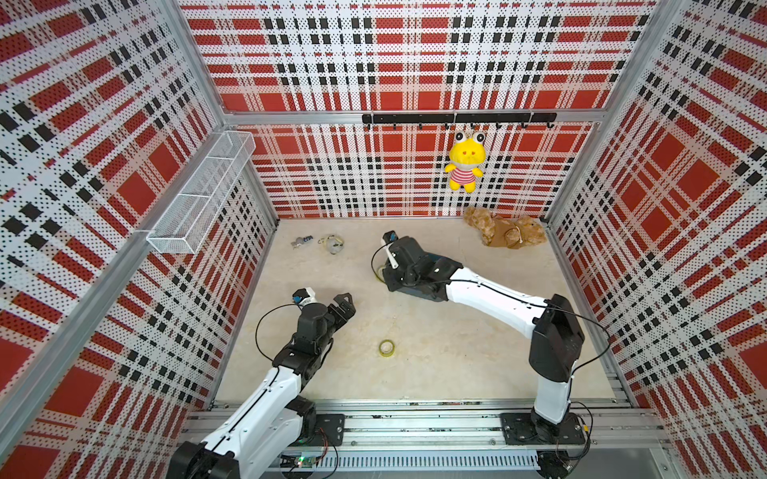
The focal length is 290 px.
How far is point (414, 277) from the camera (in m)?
0.654
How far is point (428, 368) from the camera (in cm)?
86.2
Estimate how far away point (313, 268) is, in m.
1.097
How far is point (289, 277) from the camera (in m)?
1.070
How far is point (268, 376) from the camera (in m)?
0.560
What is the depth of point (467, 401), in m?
0.813
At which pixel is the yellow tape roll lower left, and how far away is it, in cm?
(386, 348), 89.0 cm
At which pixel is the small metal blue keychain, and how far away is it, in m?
(299, 241), 1.145 m
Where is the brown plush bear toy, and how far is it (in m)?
(494, 232), 1.079 m
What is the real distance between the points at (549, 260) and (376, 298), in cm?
66.9
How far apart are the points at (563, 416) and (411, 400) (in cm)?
37.6
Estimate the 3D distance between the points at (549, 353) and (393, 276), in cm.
40.3
